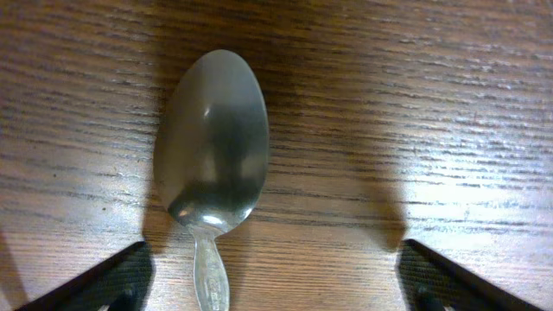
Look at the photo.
The distance separating the spoon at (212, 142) from the fingertips is 0.052 m.
